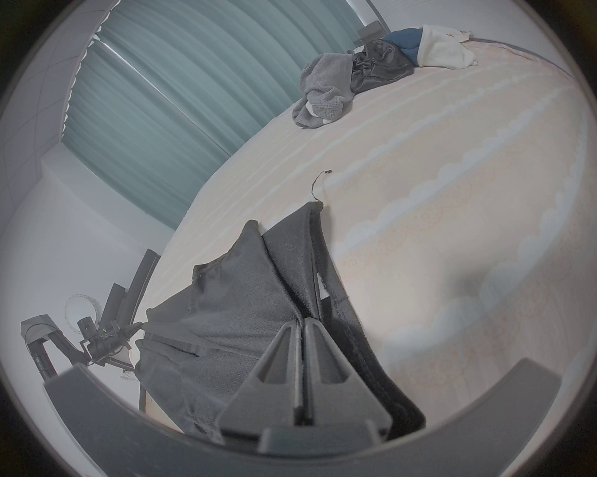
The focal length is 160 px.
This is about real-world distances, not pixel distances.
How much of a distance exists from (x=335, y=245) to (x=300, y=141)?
27.3cm

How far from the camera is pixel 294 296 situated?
0.10m

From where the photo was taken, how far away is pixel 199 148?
1.36 metres

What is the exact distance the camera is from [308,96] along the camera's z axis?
0.884 feet

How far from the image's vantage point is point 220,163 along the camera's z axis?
59.03 inches

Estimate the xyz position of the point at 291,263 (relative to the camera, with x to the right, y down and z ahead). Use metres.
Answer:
(-0.005, 0.018, 0.119)

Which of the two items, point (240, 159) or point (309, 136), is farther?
point (240, 159)

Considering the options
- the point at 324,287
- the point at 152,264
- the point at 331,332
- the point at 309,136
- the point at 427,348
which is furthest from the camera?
the point at 152,264

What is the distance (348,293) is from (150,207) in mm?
2808

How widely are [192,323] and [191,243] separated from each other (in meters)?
0.32

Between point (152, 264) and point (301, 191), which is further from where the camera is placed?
point (152, 264)

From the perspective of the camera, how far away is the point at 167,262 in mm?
566

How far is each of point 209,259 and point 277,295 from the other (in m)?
0.20

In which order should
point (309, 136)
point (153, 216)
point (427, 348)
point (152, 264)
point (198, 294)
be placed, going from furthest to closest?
point (153, 216) > point (152, 264) > point (309, 136) > point (198, 294) > point (427, 348)

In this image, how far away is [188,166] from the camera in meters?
1.48

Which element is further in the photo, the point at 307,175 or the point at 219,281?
the point at 307,175

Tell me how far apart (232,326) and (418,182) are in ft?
0.63

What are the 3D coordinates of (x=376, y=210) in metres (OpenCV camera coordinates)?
(0.060, -0.021, 0.114)

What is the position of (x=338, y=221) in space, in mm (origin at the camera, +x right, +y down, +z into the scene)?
(34, -14, 133)

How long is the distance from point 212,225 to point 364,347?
0.38 metres

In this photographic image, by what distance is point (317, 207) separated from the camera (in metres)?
0.14

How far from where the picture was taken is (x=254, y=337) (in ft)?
0.35

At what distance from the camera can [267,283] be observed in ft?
0.40
